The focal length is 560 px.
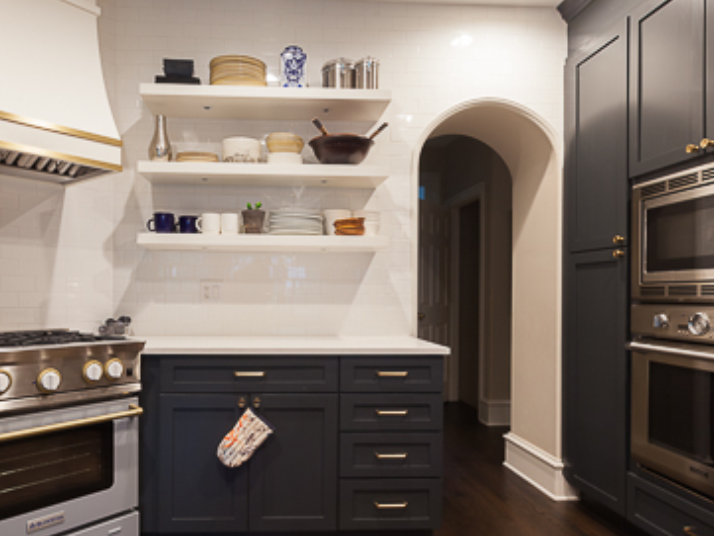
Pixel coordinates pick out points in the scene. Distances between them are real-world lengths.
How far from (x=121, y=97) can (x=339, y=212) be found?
1.37 metres

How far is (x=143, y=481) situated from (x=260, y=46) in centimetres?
240

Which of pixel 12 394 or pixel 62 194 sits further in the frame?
pixel 62 194

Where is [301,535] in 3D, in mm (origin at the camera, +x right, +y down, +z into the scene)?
(-260, 1232, 2508)

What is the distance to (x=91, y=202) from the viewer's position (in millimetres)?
2911

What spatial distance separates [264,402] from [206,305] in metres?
0.87

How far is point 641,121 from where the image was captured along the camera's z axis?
2.81 metres

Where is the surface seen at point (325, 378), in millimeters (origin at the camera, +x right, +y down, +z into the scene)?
(-150, 501, 2503)

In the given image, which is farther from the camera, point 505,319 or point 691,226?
point 505,319

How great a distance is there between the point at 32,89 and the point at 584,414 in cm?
309

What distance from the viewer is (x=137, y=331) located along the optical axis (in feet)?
9.85

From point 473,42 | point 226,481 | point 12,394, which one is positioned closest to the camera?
point 12,394

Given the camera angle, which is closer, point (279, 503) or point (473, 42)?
point (279, 503)

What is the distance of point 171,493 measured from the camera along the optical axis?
2.36 m

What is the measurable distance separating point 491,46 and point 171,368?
2588mm

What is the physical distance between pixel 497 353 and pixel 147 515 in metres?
3.57

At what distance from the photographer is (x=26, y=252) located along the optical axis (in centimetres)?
266

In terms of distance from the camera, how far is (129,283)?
9.85ft

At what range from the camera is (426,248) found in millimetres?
5722

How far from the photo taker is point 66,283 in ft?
9.16

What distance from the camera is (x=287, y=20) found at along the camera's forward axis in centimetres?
328

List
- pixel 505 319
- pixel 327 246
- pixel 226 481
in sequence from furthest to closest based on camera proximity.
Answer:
pixel 505 319 > pixel 327 246 > pixel 226 481

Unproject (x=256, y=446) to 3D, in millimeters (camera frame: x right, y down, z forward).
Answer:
(-442, 774, 2361)
